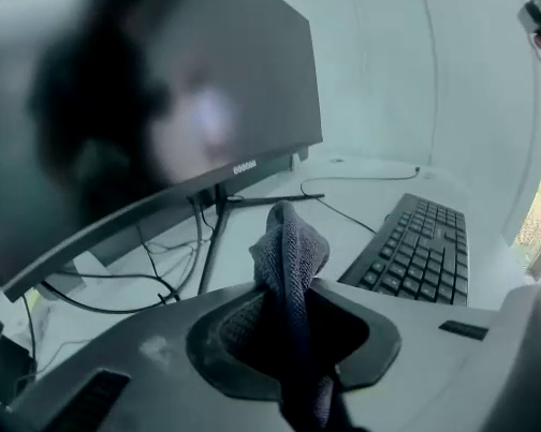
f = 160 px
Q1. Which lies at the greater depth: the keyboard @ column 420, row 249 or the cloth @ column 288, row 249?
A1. the keyboard

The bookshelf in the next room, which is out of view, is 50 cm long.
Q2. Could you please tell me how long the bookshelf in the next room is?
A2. The bookshelf in the next room is 50 cm long.

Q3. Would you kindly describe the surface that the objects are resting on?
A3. They are resting on a white desk or tabletop.

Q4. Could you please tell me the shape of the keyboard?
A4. The keyboard is a long rectangle.

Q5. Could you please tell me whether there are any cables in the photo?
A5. Yes, there are some cables in the photo.

